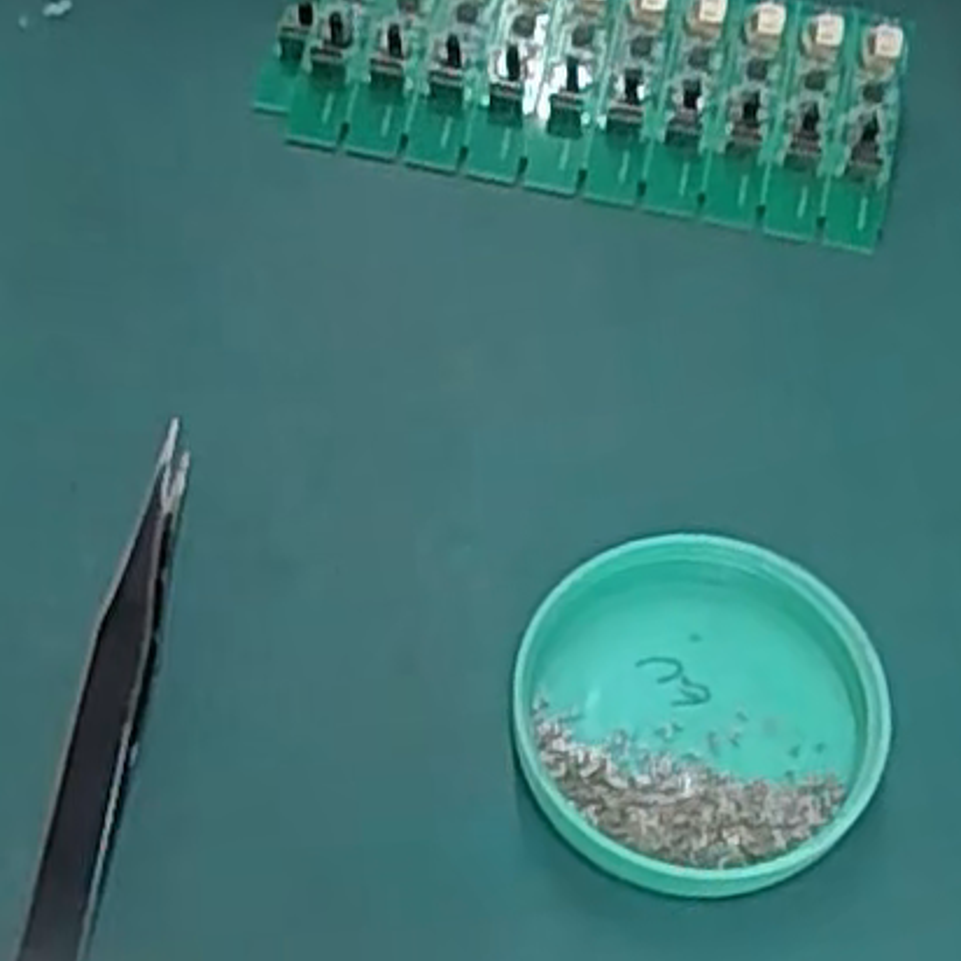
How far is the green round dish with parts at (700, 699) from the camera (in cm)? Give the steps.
Edge pixels: (511, 716), (892, 716)
Real span: about 6.9 cm
Span in pixels = 892 - 511 = 381 px
Focal length: about 1510 px
Depth = focal length * real span / span in pixels = 1510 * 6.9 / 381 = 27.3 cm
